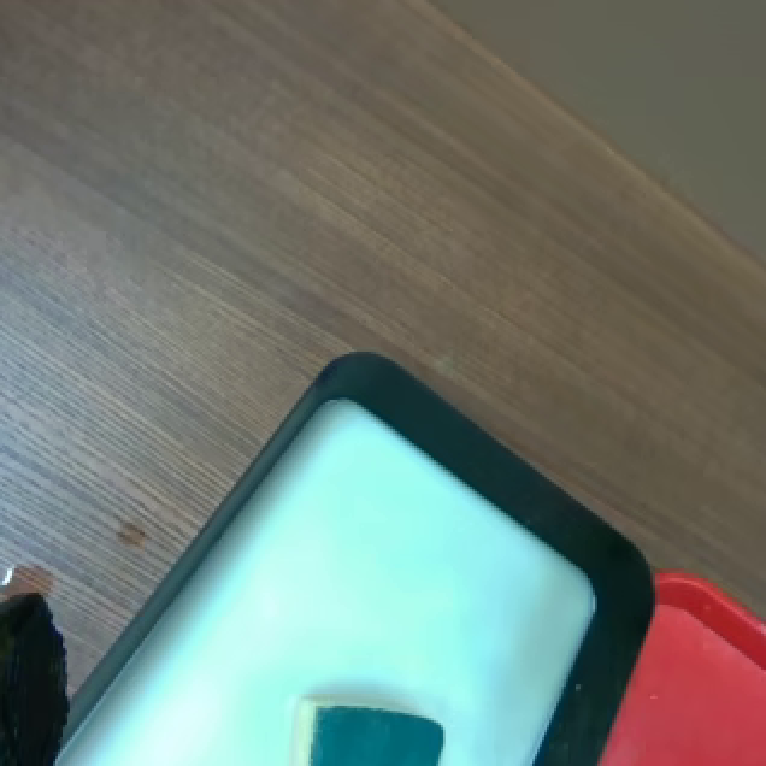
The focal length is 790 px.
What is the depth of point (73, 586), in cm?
29.9
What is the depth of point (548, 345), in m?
0.446
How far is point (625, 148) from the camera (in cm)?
53.7
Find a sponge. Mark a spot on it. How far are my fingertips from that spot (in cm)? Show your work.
Where the fingertips would meet: at (446, 634), depth ≈ 9.5 cm
Sponge: at (369, 750), depth ≈ 29.1 cm
Forward = object depth - fingertip depth = 29.1 - 9.5 = 19.6 cm
Right of the fingertips ≈ -3.1 cm
Down from the fingertips ≈ 11.3 cm
Total distance = √(forward² + right² + down²) = √(19.6² + (-3.1)² + 11.3²) = 22.8 cm
